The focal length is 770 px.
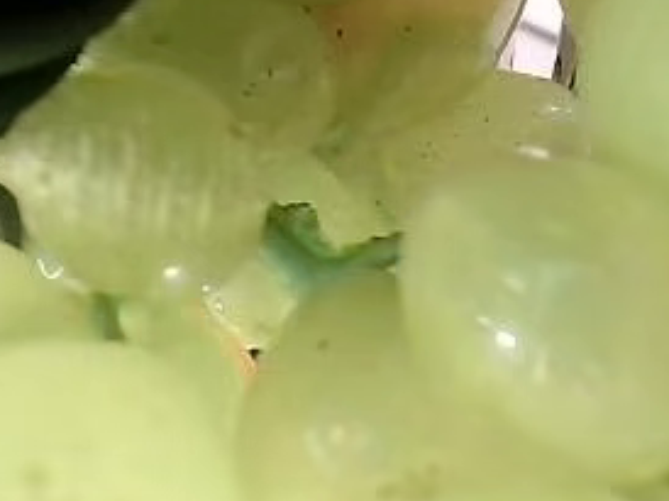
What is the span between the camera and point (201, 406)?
0.064 metres

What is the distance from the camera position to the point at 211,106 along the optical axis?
0.076 meters

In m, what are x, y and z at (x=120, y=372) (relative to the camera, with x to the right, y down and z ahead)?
(-0.017, 0.010, 0.063)

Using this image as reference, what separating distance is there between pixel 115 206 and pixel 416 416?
0.109 feet

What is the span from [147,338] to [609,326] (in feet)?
0.125

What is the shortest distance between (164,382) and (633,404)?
0.120 feet

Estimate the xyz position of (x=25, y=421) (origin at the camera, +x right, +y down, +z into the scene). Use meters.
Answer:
(-0.022, 0.012, 0.058)

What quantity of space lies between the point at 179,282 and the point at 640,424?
4.0cm

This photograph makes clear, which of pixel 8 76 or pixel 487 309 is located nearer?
pixel 487 309

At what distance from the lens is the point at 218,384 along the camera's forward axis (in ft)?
0.217

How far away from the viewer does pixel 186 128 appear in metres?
0.075

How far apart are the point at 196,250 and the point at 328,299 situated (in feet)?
0.040

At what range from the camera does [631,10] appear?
0.064 metres

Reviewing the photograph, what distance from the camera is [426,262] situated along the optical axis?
6.3 centimetres

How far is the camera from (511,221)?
6.0 centimetres

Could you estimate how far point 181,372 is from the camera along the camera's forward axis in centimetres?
6.5

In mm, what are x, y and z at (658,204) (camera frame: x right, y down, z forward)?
(26, -4, 60)

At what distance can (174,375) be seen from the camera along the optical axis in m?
0.064

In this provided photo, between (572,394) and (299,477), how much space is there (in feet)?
0.073
